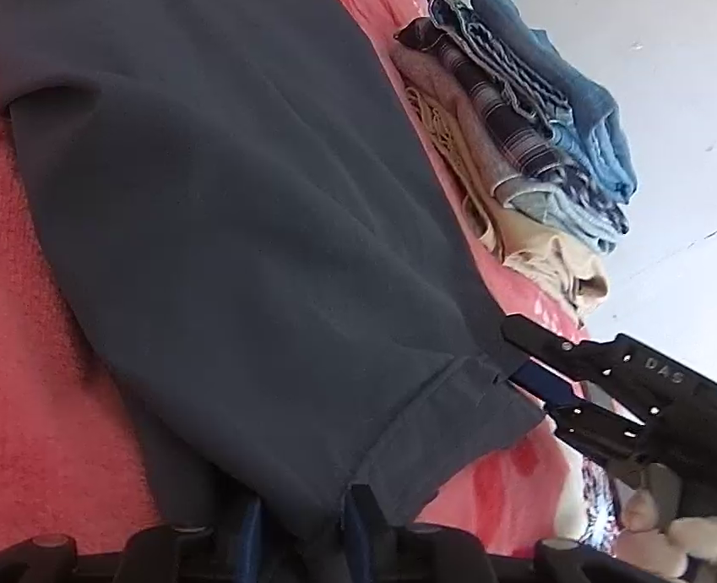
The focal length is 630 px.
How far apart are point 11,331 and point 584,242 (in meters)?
0.517

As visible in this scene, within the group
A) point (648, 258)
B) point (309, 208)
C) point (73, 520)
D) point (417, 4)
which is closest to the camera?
point (73, 520)

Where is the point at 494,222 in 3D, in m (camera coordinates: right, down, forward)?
(0.115, -0.059, 0.521)

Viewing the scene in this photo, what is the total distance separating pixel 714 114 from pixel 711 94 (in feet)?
0.198

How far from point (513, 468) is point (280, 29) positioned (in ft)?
0.877

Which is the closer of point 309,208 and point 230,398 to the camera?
point 230,398

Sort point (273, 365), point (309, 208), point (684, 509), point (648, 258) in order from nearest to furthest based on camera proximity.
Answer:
point (273, 365), point (309, 208), point (684, 509), point (648, 258)

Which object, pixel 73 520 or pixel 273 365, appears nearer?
pixel 73 520

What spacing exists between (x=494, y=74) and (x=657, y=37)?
130.9 cm

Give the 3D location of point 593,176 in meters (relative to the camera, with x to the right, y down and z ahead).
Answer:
(0.216, -0.108, 0.543)

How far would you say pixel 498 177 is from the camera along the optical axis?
19.85 inches

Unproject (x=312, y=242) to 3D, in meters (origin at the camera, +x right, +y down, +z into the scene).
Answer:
(-0.015, -0.016, 0.210)

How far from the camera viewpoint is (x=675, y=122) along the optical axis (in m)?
1.396

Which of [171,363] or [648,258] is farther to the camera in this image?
[648,258]

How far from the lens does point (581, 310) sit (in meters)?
0.646

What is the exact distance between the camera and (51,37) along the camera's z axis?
0.546 feet

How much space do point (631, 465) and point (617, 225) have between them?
360 millimetres

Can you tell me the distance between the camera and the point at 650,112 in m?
1.444

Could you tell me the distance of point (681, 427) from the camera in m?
0.304

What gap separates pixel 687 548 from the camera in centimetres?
28.5

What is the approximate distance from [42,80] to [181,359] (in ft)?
0.293

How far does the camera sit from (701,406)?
296 millimetres

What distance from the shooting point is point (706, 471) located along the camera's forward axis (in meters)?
0.302
